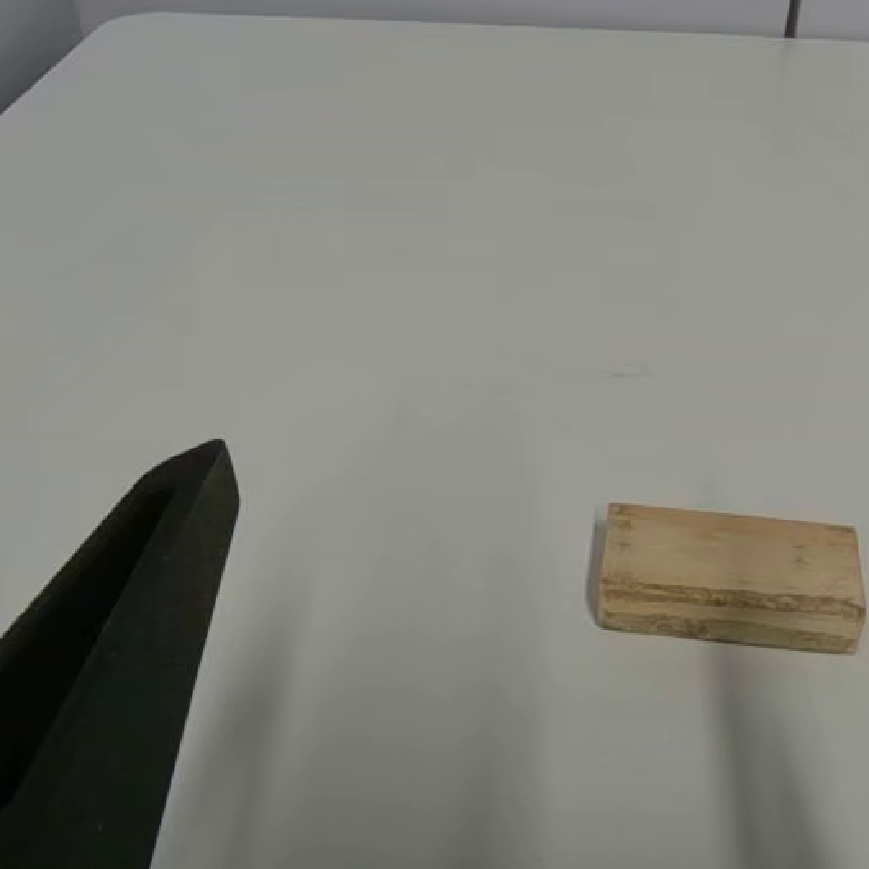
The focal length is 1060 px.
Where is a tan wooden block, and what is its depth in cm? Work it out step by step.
Pixel: (723, 577)
Opposite edges: (600, 565), (863, 591)
Span in pixels = √((863 - 600)² + (591 - 565)²) = 264 px
True span ≈ 6.0 cm
Distance from the camera = focal length · true span / span in pixels = 1060 · 6.0 / 264 = 24.1 cm
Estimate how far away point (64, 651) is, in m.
0.09
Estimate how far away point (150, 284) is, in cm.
36.2
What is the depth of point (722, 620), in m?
0.24
